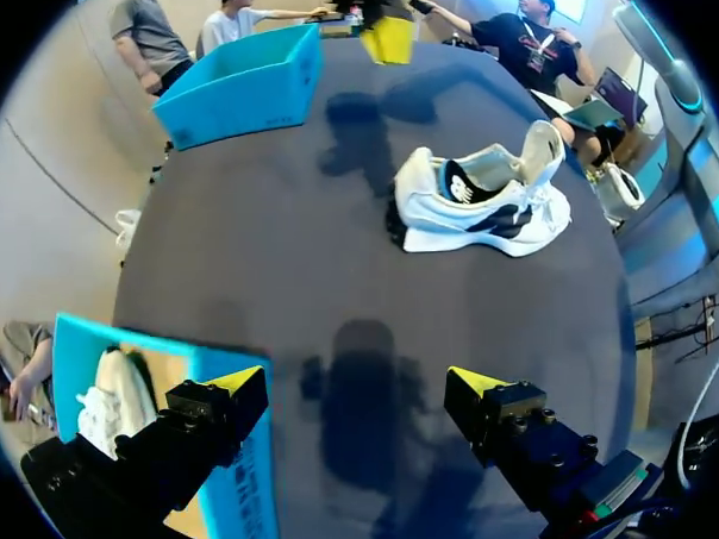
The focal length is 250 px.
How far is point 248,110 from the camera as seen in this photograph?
36.1cm

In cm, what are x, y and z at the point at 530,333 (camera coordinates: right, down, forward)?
(22.4, 8.2, 26.6)

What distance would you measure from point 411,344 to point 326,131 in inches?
14.81

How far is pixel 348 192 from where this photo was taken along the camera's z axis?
0.346 metres

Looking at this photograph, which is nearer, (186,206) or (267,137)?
(186,206)

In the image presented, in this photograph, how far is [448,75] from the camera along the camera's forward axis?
51.4 cm

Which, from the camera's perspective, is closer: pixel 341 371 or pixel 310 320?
pixel 341 371

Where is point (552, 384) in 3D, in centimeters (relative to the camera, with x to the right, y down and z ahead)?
(26.2, 15.3, 23.8)

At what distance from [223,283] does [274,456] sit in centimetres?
22.7

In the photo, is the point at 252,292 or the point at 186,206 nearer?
the point at 252,292

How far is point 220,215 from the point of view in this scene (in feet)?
1.113

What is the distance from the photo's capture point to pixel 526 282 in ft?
0.960

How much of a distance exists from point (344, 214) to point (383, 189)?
0.070 meters

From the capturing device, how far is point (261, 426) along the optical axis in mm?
211

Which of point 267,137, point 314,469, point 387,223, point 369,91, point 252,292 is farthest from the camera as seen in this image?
point 369,91

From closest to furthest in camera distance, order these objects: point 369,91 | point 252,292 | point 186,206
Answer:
1. point 252,292
2. point 186,206
3. point 369,91

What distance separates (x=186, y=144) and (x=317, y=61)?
37.5cm

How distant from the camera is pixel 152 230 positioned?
0.339m

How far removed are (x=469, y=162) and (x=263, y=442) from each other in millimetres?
391

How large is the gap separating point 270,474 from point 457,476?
0.219 metres

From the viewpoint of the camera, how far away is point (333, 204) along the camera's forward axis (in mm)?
339

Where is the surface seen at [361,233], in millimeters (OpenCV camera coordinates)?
(2, -46, 321)

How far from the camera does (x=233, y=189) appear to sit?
358mm
